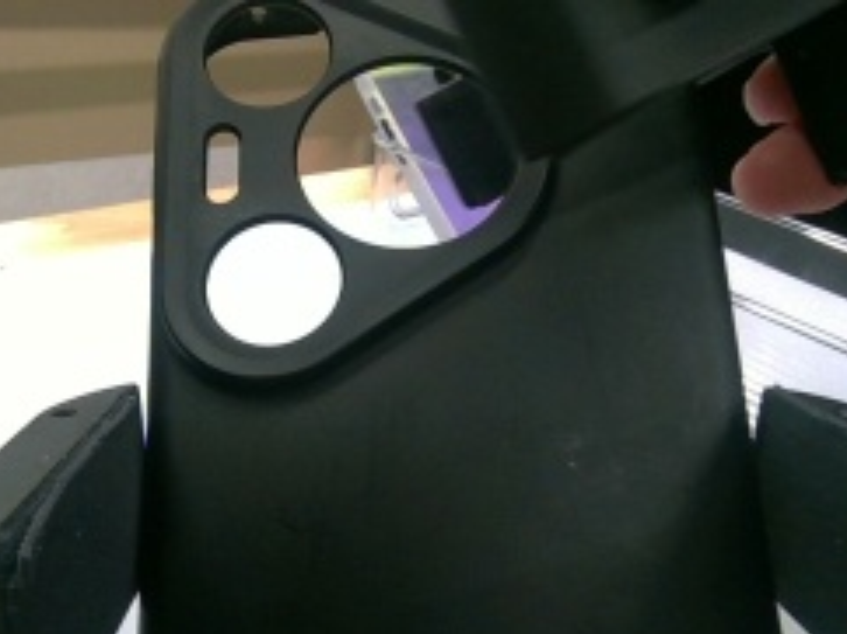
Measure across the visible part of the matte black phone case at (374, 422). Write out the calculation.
True size: about 6.9 cm
Edges: (152, 422), (743, 422)
Size in the image = 743 - 152 = 591 px
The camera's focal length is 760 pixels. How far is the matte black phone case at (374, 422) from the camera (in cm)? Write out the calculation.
Distance from the camera = focal length * true size / size in the image = 760 * 6.9 / 591 = 8.9 cm
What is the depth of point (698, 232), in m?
0.094
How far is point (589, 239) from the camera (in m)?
0.093
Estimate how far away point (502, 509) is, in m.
0.085
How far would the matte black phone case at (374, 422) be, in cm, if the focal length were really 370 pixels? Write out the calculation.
Distance from the camera = focal length * true size / size in the image = 370 * 6.9 / 591 = 4.3 cm
